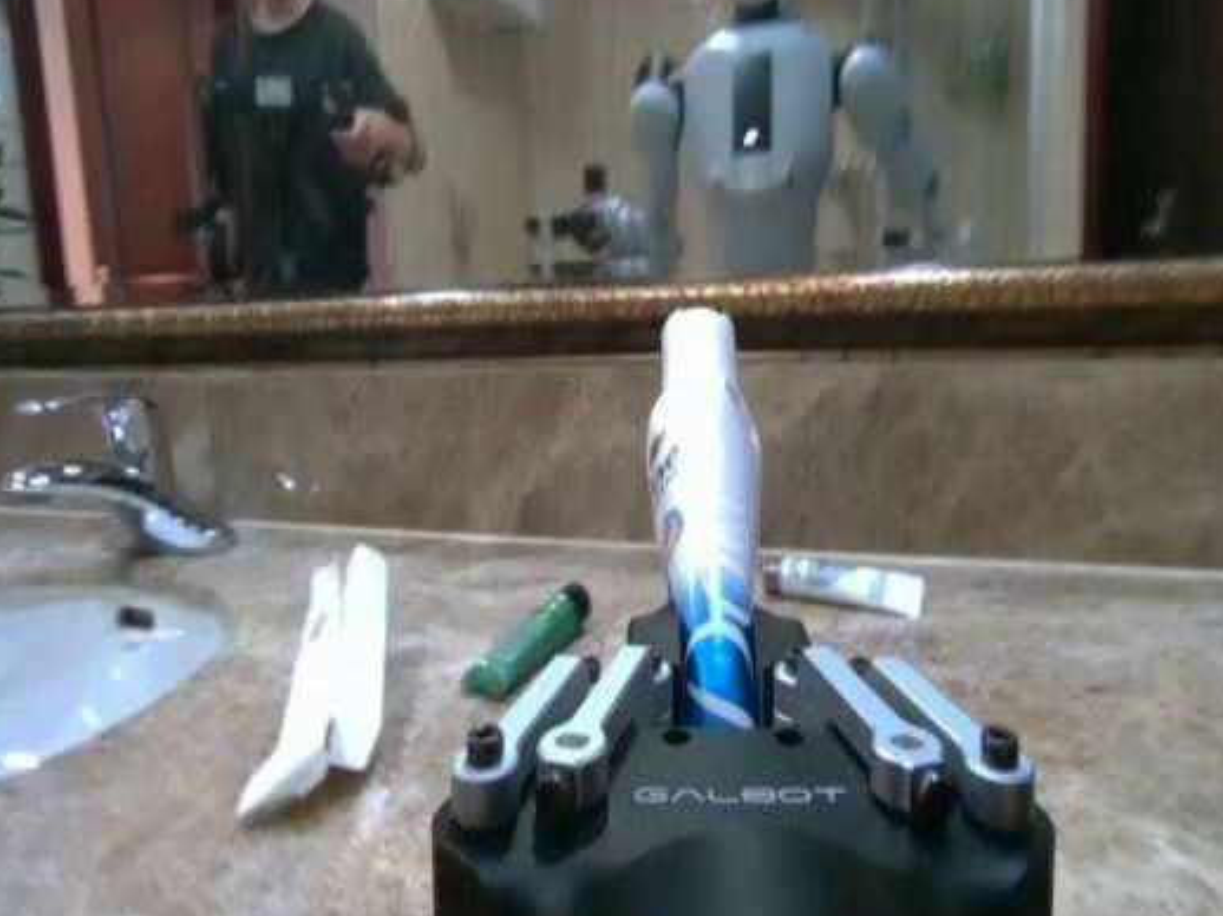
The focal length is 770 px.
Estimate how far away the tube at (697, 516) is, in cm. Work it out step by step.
True span ≈ 2.9 cm
Opposite edges: (655, 517), (759, 516)
Span in pixels = √((759 - 655)² + (517 - 516)²) = 104 px
Depth = focal length × true span / span in pixels = 770 × 2.9 / 104 = 21.5 cm
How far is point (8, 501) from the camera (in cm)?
91.1
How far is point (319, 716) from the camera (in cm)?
40.5
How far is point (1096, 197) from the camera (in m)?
1.57
